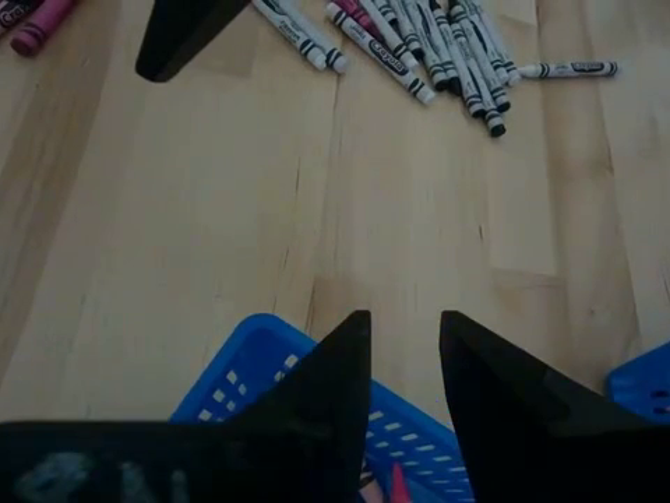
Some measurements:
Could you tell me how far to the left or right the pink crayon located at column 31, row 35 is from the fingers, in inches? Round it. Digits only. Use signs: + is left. +7
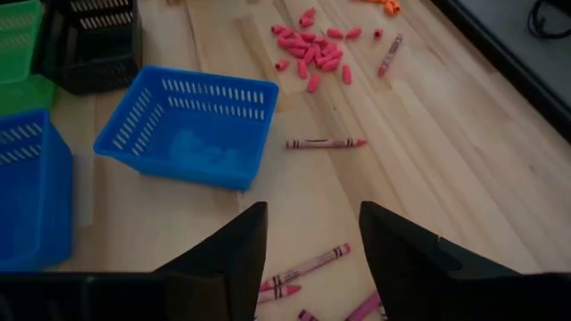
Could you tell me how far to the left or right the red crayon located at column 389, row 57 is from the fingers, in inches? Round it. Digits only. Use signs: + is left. -5
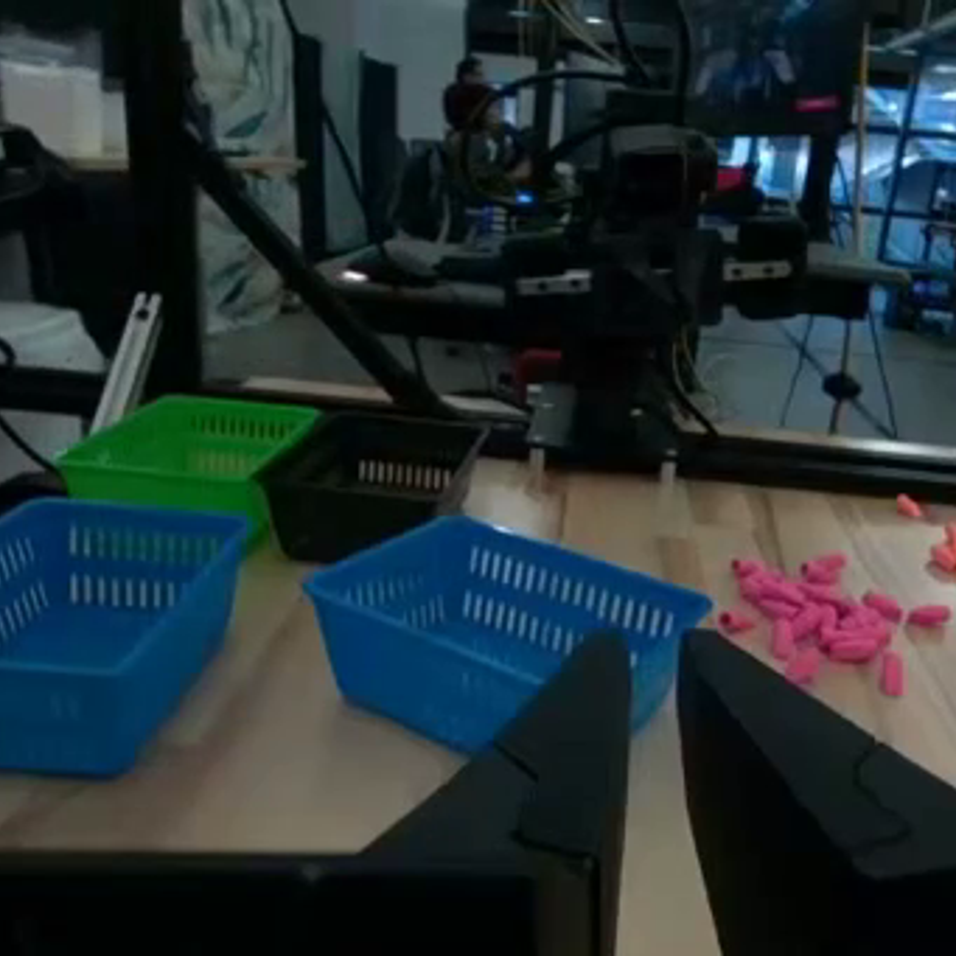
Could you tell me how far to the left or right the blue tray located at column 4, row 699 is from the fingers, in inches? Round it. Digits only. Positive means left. +8
